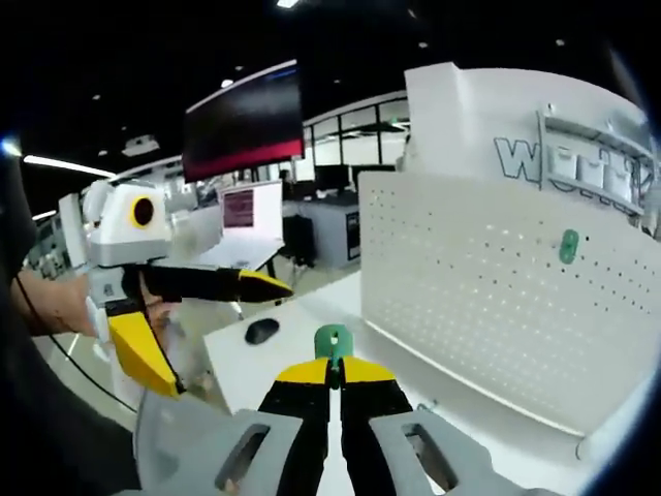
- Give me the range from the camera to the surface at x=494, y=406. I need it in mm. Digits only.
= 256
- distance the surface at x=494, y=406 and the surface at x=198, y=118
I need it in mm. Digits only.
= 1234
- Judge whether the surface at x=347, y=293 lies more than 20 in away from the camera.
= yes
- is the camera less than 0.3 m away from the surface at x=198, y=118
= no
